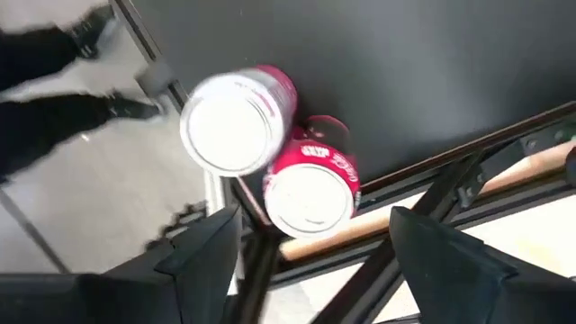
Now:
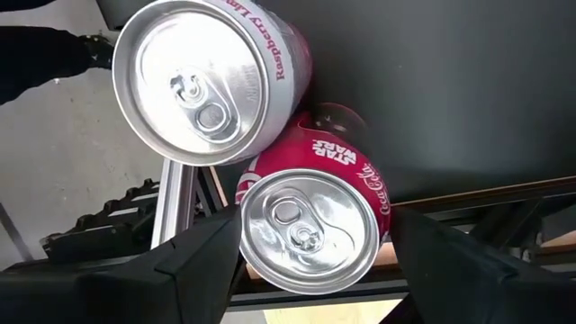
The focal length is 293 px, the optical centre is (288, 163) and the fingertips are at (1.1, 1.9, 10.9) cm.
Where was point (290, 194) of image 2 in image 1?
[294, 180]
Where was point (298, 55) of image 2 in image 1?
[282, 96]
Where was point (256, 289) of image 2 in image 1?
[291, 266]
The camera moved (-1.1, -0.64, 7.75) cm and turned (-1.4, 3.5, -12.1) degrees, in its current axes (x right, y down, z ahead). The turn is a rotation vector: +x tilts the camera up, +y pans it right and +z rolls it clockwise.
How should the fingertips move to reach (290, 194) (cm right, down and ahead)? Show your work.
Match in image 1: (294, 180)
Lens distortion: small
Without the rotation = (294, 180) rotated by (1.4, -3.5, 12.1) degrees = (273, 172)
Parallax in y = 172 - 194 = -22 px
Pixels from centre = 172 - 163 = 9 px
Depth = (focal length · move down - pixels from centre · move ahead) / parallax = (293 · (-0.64) - 9 · 7.75) / (-22) = (-187.52 - 69.75) / (-22) = -257.27 / (-22) = 11.7 cm
Right of the camera = (x - centre x) · depth / focal length = (290 - 288) · 11.7 / 293 = 0.1 cm
Down from the camera = (y - centre y) · depth / focal length = (194 - 163) · 11.7 / 293 = 1.2 cm
Offset = (right, down, depth) - fingertips = (0.1, 1.2, 11.7) - (1.1, 1.9, 10.9) = (-1.0, -0.7, 0.8) cm
Between the fingers? maybe
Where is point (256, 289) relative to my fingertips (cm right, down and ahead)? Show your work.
Match in image 1: (291, 266)
Lens distortion: small
Without the rotation = (291, 266) rotated by (1.4, -3.5, 12.1) degrees = (252, 255)
Parallax in y = 255 - 289 = -34 px
Pixels from centre = 255 - 163 = 92 px
Depth = (focal length · move down - pixels from centre · move ahead) / parallax = (293 · (-0.64) - 92 · 7.75) / (-34) = (-187.52 - 713) / (-34) = -900.52 / (-34) = 26.5 cm
Right of the camera = (x - centre x) · depth / focal length = (256 - 288) · 26.5 / 293 = -2.9 cm
Down from the camera = (y - centre y) · depth / focal length = (289 - 163) · 26.5 / 293 = 11.4 cm
Offset = (right, down, depth) - fingertips = (-2.9, 11.4, 26.5) - (1.1, 1.9, 10.9) = (-4.0, 9.5, 15.6) cm
Between the fingers? no
